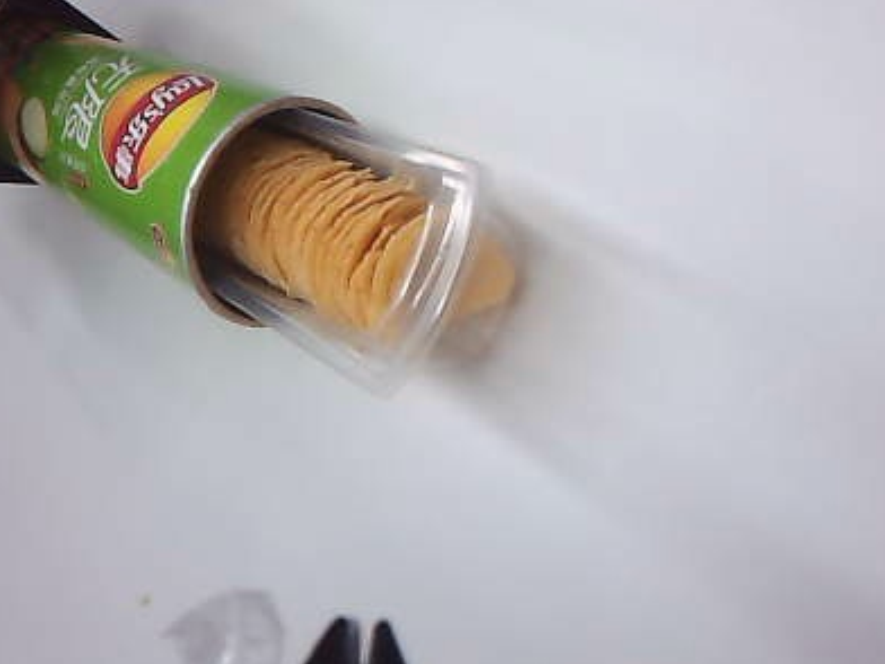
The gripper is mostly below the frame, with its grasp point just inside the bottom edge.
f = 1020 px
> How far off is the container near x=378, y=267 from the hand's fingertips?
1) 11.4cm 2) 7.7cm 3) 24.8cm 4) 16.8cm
4
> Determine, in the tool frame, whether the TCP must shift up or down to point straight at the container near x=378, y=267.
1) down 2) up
1
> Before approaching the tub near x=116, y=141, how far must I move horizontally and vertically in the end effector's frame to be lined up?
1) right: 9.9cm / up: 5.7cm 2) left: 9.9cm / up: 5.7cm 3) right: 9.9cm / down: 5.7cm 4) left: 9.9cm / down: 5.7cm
4
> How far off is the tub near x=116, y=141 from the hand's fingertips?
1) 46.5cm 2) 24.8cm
2
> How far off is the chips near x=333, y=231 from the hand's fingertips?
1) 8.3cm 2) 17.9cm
2
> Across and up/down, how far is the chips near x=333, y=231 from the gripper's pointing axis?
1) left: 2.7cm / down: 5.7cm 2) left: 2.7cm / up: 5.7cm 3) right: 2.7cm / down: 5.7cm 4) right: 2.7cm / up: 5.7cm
1
